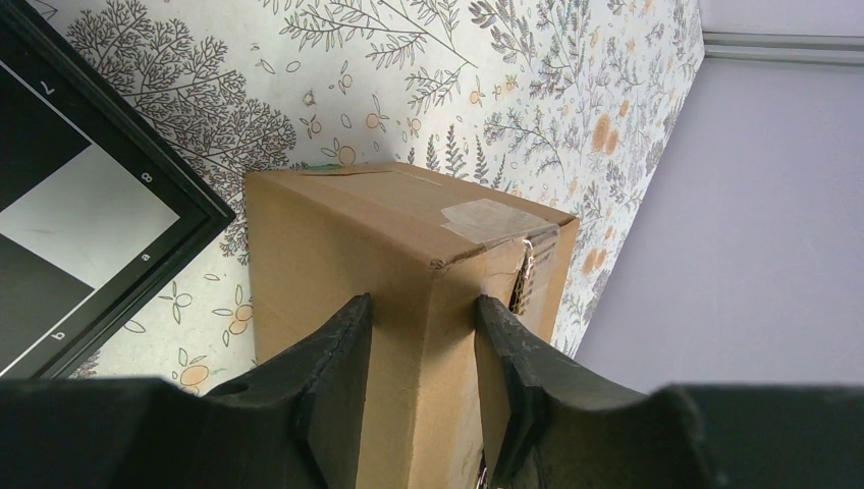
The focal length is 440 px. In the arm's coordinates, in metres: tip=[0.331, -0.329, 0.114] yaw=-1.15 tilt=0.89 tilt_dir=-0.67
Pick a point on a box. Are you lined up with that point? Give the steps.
Box: at (397, 231)
Spot straight below the gripper: (427, 304)
Gap right in the picture ≈ -0.003 m
Gap up in the picture ≈ 0.024 m
Picture right, in the arm's axes = (cos(yaw), sin(yaw)) = (cos(-1.15), sin(-1.15)) = (0.408, -0.913)
Picture up, in the arm's axes = (-sin(yaw), cos(yaw)) = (0.913, 0.408)
Move = gap right × picture right + gap up × picture up = -0.003 × (0.408, -0.913) + 0.024 × (0.913, 0.408) = (0.021, 0.013) m
Target = tip + move = (0.331, -0.329) + (0.021, 0.013) = (0.352, -0.316) m
Distance to move = √(0.021² + 0.013²) = 0.025 m
Lined up (within 0.02 m)? 0.025 ≥ 0.02, so no
